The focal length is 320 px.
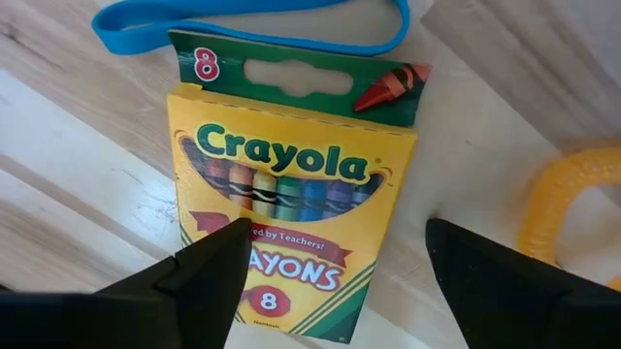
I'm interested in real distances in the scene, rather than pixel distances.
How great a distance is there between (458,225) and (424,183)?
0.019 m

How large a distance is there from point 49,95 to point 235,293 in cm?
7.4

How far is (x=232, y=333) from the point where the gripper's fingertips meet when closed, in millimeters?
64

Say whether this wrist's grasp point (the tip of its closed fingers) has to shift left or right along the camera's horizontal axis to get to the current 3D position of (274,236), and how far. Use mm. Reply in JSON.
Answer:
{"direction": "left", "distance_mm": 22}

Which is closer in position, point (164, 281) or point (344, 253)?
point (164, 281)

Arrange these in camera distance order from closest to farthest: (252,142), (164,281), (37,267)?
(164,281) → (252,142) → (37,267)

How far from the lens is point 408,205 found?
90 millimetres

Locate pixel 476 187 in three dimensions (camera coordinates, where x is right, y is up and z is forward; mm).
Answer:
(45, -3, 85)

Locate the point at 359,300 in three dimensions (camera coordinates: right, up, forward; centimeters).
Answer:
(1.6, -4.2, 10.6)

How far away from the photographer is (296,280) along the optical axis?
104mm

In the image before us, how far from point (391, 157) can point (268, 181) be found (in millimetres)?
34

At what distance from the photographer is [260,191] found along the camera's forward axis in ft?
0.294

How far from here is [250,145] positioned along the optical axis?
8.3 cm

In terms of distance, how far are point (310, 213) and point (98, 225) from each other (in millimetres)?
72

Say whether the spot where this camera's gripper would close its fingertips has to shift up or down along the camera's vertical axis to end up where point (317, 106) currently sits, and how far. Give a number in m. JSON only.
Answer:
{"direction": "up", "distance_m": 0.036}

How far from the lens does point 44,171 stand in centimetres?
9.5

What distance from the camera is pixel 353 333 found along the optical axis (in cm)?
11.4

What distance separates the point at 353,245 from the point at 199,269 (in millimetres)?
46

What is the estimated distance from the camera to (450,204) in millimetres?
88

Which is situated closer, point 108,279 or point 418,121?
point 418,121

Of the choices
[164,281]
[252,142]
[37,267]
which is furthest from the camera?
[37,267]

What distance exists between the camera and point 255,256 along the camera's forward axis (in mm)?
101

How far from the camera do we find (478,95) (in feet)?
0.242

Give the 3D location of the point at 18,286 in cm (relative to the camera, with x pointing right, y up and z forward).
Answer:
(-11.2, -4.2, 11.9)

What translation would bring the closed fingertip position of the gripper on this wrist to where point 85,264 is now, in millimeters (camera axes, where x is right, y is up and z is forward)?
(-91, -13, 2)
